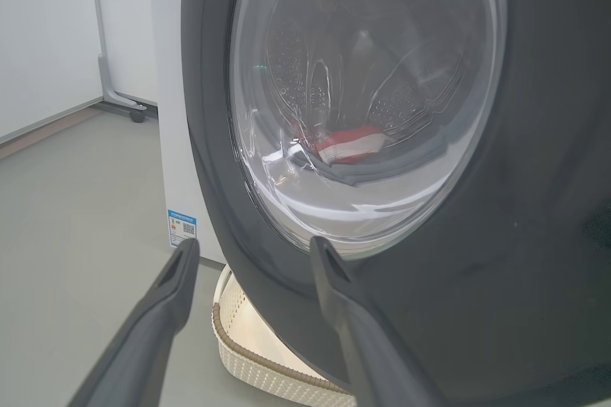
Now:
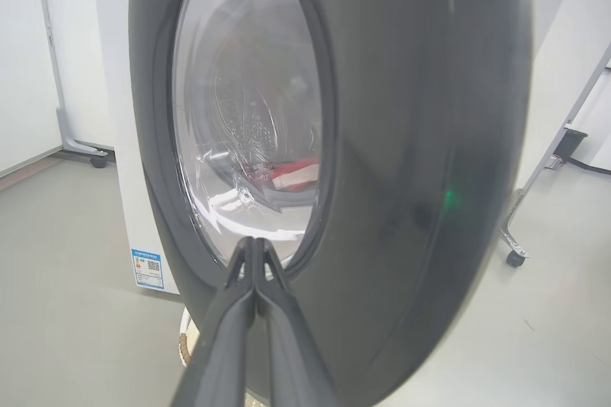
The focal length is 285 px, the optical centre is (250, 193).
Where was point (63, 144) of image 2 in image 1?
[104, 96]
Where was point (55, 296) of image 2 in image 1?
[92, 249]
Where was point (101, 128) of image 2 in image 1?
[141, 80]
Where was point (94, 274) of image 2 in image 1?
[130, 230]
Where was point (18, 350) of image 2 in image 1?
[54, 297]
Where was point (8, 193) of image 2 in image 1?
[50, 142]
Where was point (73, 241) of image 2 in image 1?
[110, 196]
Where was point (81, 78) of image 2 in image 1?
[123, 25]
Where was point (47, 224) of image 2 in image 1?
[86, 175]
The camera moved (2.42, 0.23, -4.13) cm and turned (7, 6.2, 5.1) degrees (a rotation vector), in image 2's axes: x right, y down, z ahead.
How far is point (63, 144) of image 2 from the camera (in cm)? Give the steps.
In image 1: (104, 96)
Lens distortion: small
Corrected for the turn = (104, 96) rotated by (-7, -6.2, -5.1) degrees = (61, 143)
Shift in x = 61 - 63 = -2 px, too small to triangulate
Depth ~ 95.8 cm
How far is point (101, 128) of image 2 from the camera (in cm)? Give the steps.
In image 1: (141, 80)
Lens distortion: small
Corrected for the turn = (141, 80) rotated by (-7, -6.2, -5.1) degrees = (101, 126)
Shift in y = 126 - 128 = -2 px, too small to triangulate
Depth ~ 92.8 cm
